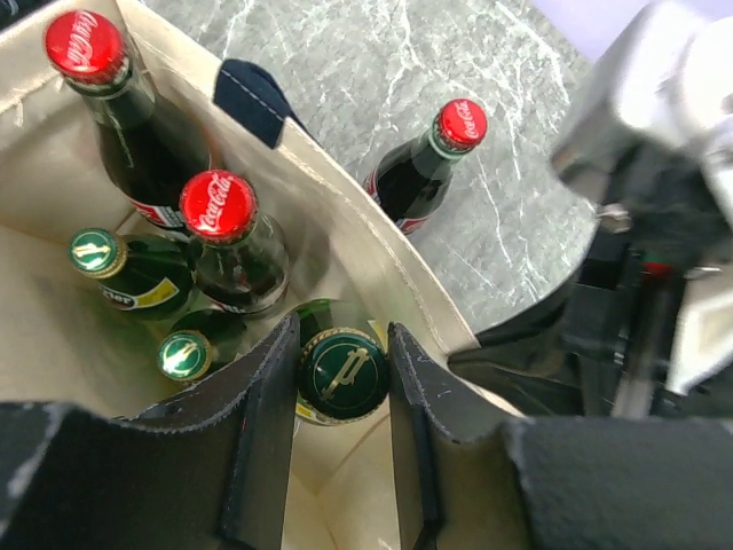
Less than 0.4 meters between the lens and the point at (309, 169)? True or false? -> True
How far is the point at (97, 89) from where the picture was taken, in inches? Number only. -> 6.9
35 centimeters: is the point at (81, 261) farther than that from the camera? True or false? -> False
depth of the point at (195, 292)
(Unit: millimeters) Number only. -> 386
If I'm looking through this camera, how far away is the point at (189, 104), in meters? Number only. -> 0.244
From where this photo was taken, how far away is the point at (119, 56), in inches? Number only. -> 6.7
